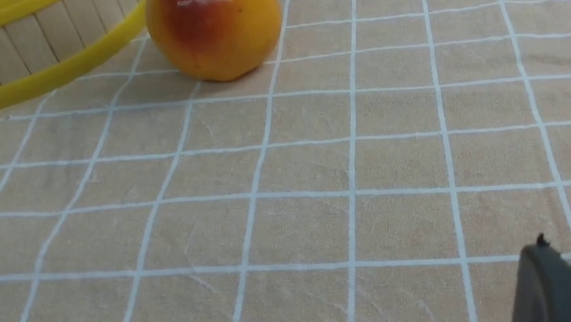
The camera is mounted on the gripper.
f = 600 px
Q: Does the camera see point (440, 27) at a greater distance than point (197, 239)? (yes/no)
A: Yes
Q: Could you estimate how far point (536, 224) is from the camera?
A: About 25.3 centimeters
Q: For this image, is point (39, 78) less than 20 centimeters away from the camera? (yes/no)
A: No
